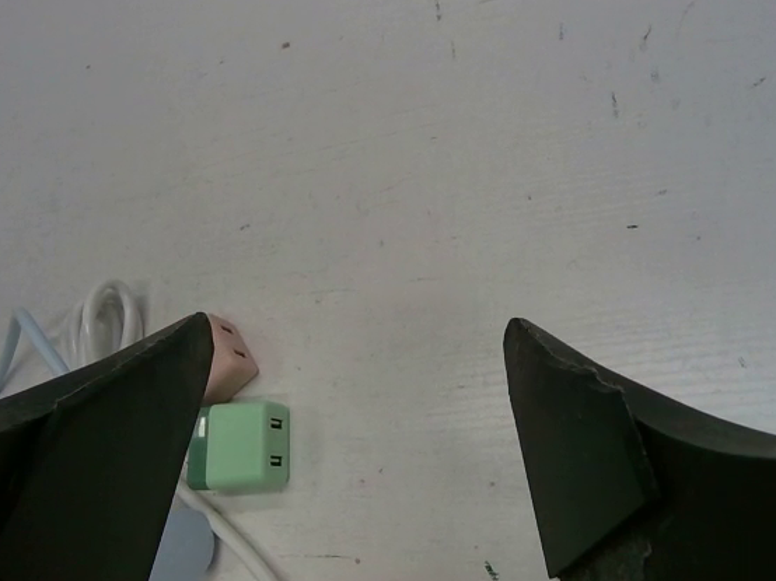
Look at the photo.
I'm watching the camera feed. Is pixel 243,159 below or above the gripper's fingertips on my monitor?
above
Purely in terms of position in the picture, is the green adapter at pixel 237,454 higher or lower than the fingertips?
lower
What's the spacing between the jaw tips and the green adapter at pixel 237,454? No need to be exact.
15 centimetres
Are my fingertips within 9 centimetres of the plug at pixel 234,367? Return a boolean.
false
